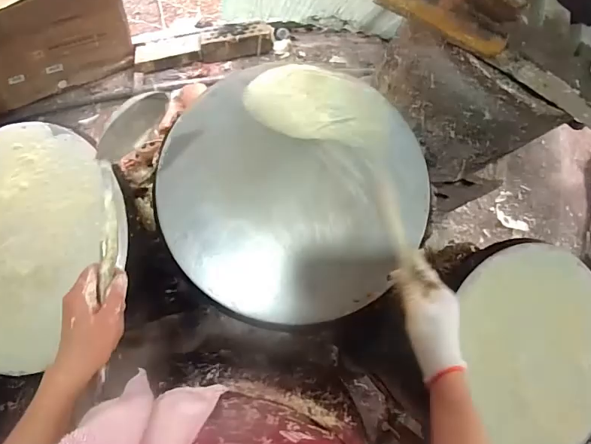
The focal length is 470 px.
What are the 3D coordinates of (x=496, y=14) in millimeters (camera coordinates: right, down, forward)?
(289, -312, 583)

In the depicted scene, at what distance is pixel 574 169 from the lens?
5.128ft

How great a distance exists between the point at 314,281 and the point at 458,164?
19.99 inches

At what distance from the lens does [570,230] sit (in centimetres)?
150.2

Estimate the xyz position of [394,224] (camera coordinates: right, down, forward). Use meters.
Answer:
(0.133, 0.001, 0.616)

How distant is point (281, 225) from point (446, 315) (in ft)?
0.817

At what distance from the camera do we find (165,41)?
1.440 meters

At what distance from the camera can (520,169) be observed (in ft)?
4.980

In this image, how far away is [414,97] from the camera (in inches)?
32.87

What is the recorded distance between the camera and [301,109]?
647 mm

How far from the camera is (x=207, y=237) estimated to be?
0.628 metres

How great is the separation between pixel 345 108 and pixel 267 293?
288 mm

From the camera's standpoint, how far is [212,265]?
24.63 inches

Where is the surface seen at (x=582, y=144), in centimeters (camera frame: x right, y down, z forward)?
(110.7, -34.5, 154.1)

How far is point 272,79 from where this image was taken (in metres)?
0.667
